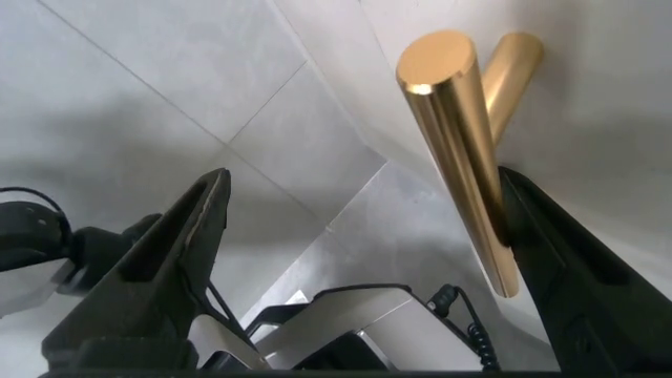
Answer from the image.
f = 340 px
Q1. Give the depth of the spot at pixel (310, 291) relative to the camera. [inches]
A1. 34.9 in

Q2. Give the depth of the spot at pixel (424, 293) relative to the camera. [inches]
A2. 28.5 in

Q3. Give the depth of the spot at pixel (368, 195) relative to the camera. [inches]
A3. 34.1 in

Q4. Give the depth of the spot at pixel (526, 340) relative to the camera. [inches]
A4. 23.6 in

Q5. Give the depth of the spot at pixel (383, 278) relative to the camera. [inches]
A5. 30.8 in

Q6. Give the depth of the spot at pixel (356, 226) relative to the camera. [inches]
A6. 34.4 in

